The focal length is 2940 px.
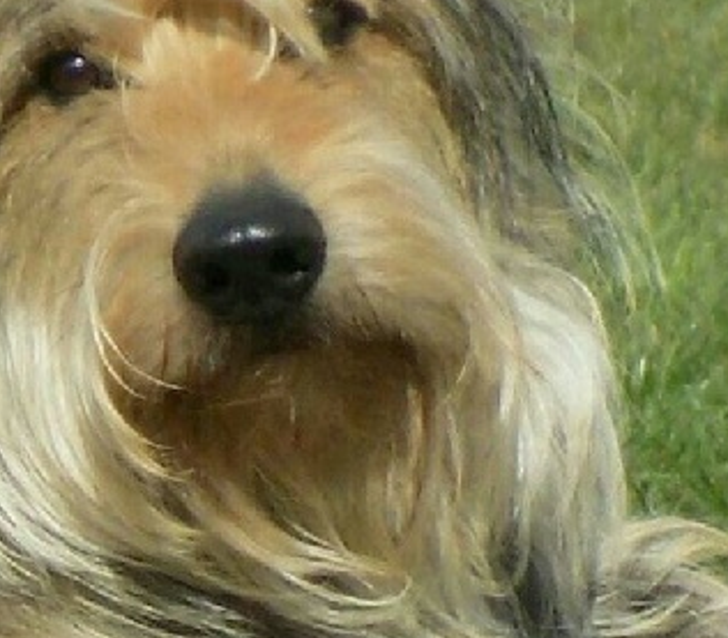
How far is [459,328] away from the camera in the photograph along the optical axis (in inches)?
127

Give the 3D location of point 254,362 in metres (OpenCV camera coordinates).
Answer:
(-0.12, 0.05, 3.11)

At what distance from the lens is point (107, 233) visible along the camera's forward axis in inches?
122

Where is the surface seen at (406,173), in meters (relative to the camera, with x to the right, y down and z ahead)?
(0.05, -0.16, 3.19)

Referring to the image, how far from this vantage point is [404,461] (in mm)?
3333

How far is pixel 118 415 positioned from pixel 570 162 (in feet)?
2.39

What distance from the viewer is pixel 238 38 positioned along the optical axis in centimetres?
332

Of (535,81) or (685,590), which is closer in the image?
(535,81)

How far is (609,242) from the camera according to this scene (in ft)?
11.8

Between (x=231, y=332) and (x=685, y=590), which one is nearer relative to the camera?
(x=231, y=332)

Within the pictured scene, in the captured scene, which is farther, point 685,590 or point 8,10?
point 685,590

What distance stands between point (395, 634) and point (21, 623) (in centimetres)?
43

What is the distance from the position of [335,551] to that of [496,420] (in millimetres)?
239

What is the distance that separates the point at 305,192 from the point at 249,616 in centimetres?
53

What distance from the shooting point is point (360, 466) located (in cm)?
332

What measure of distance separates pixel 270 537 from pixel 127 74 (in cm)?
54

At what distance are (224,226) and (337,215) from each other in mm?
142

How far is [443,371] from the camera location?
10.7ft

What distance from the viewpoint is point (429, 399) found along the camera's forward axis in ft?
10.8

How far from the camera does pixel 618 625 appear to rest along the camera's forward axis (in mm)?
3936

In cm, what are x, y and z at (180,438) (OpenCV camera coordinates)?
(-20, 13, 321)
